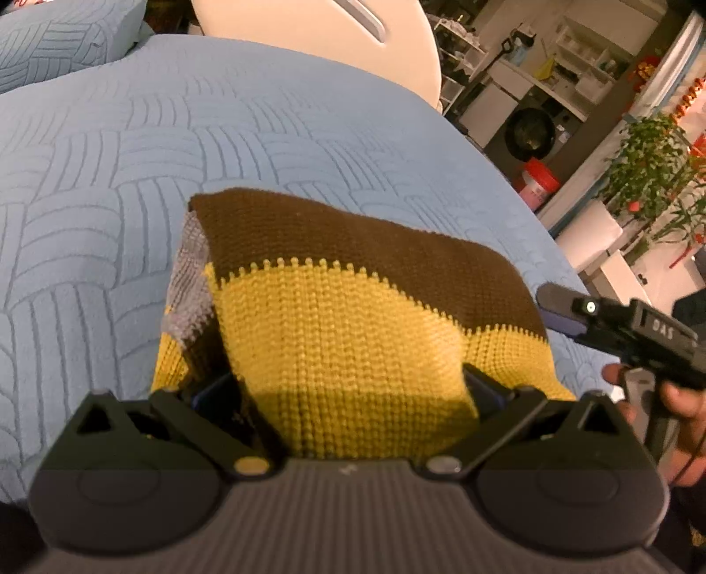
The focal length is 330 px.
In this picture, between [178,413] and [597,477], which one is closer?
[597,477]

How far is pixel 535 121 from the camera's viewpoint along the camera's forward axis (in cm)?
244.2

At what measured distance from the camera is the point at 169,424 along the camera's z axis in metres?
0.08

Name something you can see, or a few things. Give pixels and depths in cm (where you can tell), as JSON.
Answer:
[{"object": "folded knit sweater", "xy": [353, 318]}, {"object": "blue quilted bedspread", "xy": [133, 177], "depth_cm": 20.5}]

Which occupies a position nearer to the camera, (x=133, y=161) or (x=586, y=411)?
(x=586, y=411)

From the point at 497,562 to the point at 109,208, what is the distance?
265mm

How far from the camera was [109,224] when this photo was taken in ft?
0.58

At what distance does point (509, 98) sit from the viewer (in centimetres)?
258.8

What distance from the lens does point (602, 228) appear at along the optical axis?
1.75 meters

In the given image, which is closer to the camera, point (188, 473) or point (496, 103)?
point (188, 473)

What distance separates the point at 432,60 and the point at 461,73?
2.33 m

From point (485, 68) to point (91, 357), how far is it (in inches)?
148.12

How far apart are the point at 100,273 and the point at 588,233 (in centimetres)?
245.9

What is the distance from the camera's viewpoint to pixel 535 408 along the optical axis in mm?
82

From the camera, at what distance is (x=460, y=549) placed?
0.136 ft

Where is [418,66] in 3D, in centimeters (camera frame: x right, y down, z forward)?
(22.3, -78.4, 88.7)

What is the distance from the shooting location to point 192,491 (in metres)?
0.05

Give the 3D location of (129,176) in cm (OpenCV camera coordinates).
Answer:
(-17.3, -9.7, 20.3)
